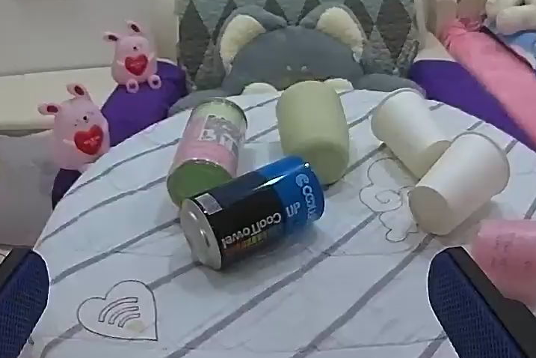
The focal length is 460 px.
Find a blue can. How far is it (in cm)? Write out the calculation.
Location: (259, 208)
Edge pixels: (189, 241), (320, 183)
Span in pixels = sqrt((320 - 189)^2 + (241 - 183)^2) = 143 px
Physical span: about 11.8 cm
Depth = focal length * physical span / span in pixels = 460 * 11.8 / 143 = 38.0 cm
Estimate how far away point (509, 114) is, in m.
0.869
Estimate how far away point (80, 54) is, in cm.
150.7
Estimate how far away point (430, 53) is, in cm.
115.6
